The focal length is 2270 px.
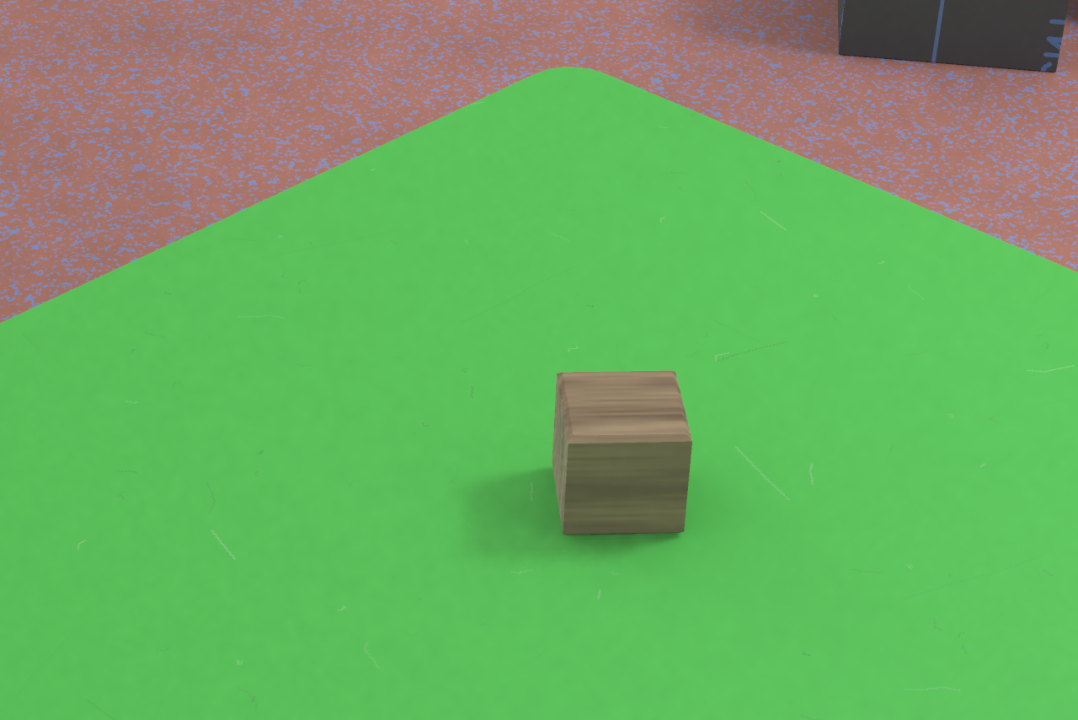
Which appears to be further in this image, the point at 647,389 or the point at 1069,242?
the point at 1069,242

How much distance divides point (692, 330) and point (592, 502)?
110 mm

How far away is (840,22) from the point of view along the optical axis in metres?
0.855

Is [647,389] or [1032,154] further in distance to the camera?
[1032,154]

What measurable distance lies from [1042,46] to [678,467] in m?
0.328

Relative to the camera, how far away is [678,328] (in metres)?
0.687

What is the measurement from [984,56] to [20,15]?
362 millimetres

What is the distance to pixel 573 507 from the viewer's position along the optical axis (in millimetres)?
593

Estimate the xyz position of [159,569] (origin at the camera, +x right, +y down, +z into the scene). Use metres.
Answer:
(-0.097, 0.054, 0.581)

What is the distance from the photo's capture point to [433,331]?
680mm

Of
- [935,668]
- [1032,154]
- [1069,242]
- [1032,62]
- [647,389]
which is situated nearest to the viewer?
[935,668]

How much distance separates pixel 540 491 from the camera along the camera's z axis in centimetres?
61.5

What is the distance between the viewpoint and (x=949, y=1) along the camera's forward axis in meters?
0.836

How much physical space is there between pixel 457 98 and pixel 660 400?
24.6 cm

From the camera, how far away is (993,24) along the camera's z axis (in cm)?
83.9

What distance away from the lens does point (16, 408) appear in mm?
638

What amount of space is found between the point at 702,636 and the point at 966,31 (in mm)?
355

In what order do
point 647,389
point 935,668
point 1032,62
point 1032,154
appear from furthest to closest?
point 1032,62, point 1032,154, point 647,389, point 935,668

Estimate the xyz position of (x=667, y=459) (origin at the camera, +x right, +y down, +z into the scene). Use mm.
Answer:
(33, 26, 587)

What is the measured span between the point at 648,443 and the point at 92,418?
6.38 inches

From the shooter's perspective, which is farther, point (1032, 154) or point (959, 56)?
point (959, 56)

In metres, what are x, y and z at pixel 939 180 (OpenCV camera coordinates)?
(0.137, -0.061, 0.774)

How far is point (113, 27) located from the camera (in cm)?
84.9
